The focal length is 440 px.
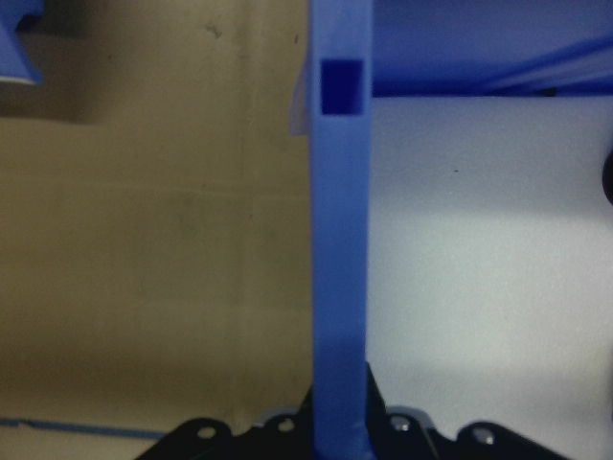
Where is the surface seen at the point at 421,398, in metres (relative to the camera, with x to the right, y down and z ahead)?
(0.081, 0.123, 0.323)

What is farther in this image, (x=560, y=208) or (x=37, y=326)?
(x=37, y=326)

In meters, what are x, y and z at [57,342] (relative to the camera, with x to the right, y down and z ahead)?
(-0.223, 0.100, 0.391)

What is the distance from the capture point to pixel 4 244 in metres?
0.372

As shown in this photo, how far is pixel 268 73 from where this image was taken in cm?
33.9

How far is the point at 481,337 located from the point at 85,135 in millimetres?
337

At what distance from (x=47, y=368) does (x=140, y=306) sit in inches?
4.25

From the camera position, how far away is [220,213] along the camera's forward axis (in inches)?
14.30

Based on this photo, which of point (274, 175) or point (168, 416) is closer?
point (274, 175)

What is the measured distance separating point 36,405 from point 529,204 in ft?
1.470

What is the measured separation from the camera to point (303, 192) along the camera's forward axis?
1.178ft

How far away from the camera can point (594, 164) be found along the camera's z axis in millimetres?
282

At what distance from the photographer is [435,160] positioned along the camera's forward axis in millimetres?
285

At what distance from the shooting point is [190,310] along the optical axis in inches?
15.05

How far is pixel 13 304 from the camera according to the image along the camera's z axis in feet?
1.258

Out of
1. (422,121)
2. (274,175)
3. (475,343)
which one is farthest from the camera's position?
(274,175)

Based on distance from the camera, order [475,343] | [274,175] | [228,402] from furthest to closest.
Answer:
[228,402]
[274,175]
[475,343]

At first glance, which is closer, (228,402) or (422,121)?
(422,121)

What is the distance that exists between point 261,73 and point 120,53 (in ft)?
0.355

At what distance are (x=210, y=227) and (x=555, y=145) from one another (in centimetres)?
25.8

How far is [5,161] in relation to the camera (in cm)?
35.6

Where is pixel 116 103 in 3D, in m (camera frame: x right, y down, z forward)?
(-0.152, -0.098, 0.346)

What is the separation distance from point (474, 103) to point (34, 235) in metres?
0.356
